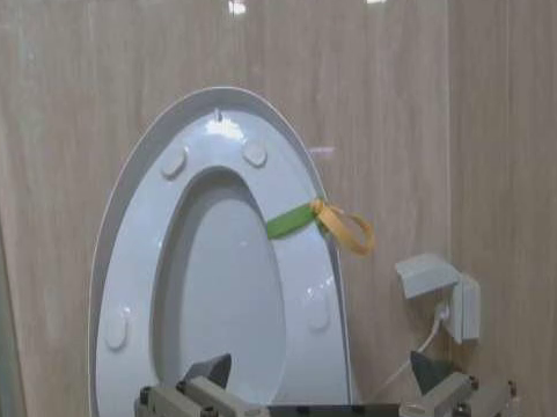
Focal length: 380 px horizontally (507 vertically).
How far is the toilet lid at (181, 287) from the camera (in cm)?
56.6
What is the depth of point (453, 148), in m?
0.86
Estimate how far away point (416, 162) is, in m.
0.89
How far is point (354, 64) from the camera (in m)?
0.86
